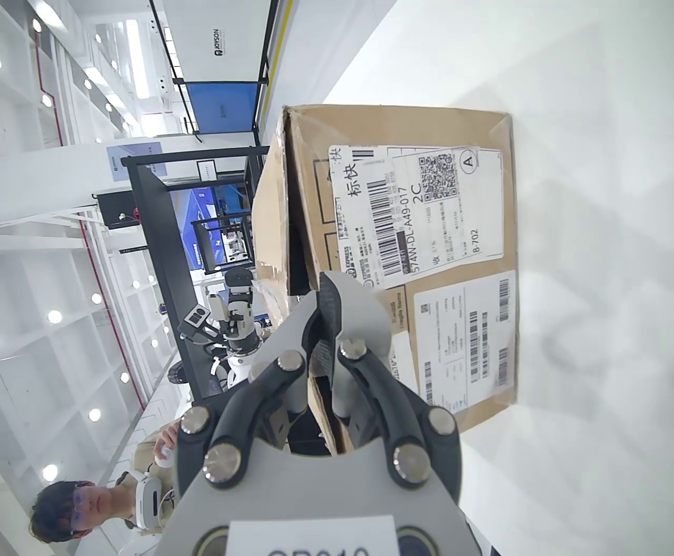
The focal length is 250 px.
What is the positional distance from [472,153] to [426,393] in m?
0.17

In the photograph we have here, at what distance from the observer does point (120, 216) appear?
2.77m

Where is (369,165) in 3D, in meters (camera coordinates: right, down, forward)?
(0.023, -0.062, 0.140)

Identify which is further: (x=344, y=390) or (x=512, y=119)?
(x=512, y=119)

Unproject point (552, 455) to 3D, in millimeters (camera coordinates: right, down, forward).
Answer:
(182, 143, 191)

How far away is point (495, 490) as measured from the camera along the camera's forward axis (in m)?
0.26

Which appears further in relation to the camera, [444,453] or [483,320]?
[483,320]

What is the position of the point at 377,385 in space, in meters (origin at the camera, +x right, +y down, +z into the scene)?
(0.014, 0.030, 0.070)

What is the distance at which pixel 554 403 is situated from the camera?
0.603 feet

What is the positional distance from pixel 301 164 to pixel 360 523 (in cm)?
13.5

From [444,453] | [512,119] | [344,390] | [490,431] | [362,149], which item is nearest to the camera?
[444,453]

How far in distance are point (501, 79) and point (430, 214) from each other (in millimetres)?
116

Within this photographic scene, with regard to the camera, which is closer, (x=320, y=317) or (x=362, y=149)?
(x=320, y=317)

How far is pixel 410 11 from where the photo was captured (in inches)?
8.55

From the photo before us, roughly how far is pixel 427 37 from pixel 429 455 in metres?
0.31

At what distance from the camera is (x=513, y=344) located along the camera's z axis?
7.90 inches

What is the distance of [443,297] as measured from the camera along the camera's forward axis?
0.17 m

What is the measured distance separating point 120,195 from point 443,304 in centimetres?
358.3

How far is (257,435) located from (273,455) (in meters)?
0.01

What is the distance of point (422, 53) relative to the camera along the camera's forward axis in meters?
0.22

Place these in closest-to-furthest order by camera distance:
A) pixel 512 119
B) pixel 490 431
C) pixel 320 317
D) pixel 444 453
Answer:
pixel 444 453, pixel 320 317, pixel 512 119, pixel 490 431

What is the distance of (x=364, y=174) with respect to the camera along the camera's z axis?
0.459 feet

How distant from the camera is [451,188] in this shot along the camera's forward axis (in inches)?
6.26
